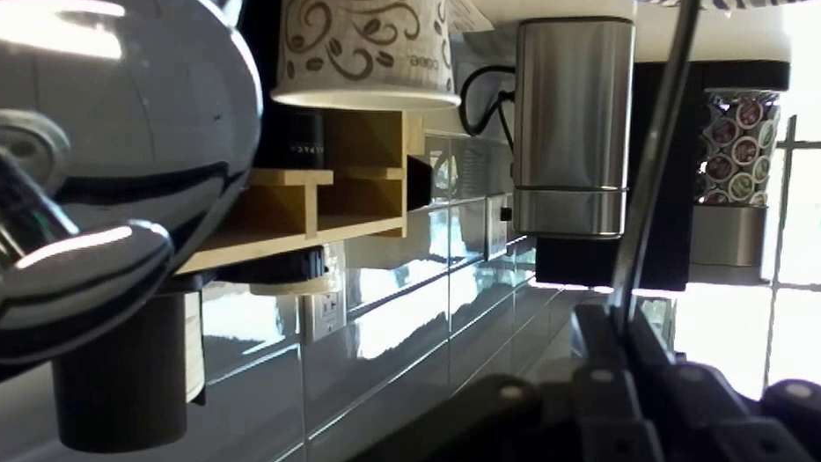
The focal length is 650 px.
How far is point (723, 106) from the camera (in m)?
1.06
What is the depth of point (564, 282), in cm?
93.9
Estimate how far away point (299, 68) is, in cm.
27.7
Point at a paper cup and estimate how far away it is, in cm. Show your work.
Pixel: (364, 28)
Edges: (281, 36), (448, 36)
Span in pixels = 448 - 281 = 167 px
Real span ≈ 7.3 cm
Distance = focal length × real span / span in pixels = 650 × 7.3 / 167 = 28.4 cm
